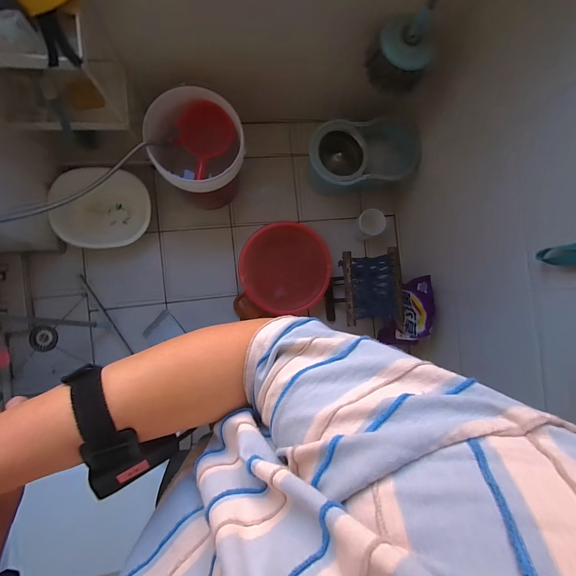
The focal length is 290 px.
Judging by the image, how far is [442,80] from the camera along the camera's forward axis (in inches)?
40.23

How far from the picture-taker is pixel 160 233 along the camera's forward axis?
4.118ft

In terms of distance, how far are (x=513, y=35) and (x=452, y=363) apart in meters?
1.05

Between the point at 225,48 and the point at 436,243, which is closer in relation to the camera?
the point at 225,48

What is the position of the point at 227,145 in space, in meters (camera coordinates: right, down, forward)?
(-0.212, -0.501, 1.028)

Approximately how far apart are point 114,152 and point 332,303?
3.633ft

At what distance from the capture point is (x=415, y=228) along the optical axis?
1.29 m

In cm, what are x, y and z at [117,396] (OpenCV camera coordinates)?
(-12.2, 7.8, 20.9)

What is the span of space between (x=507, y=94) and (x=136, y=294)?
1477mm

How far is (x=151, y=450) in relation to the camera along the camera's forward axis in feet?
0.84

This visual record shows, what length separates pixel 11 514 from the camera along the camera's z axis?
0.24m

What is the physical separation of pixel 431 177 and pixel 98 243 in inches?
54.37

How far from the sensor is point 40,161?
40.23 inches

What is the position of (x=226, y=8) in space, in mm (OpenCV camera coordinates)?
(-192, -870, 910)

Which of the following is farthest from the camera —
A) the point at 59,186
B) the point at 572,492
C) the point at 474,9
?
the point at 59,186

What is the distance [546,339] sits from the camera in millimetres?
774

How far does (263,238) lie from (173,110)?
1.667ft

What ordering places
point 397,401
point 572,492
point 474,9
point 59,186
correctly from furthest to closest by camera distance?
1. point 59,186
2. point 474,9
3. point 397,401
4. point 572,492

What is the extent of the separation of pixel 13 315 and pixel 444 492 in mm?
1537

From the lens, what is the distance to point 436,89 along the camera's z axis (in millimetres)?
1046

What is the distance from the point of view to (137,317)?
1.25m

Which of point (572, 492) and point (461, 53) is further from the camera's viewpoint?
point (461, 53)

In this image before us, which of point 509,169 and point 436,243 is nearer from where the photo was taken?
point 509,169
